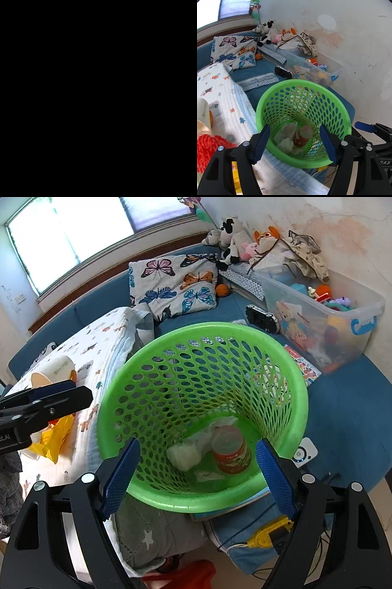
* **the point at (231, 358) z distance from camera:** 0.317 metres
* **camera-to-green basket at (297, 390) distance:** 0.175 metres
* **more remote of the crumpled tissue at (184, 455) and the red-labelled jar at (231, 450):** the crumpled tissue
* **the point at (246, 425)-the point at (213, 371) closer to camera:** the point at (213, 371)
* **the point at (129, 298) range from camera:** 1.129 metres
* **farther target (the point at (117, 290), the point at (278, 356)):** the point at (117, 290)
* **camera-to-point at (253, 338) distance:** 0.251 metres
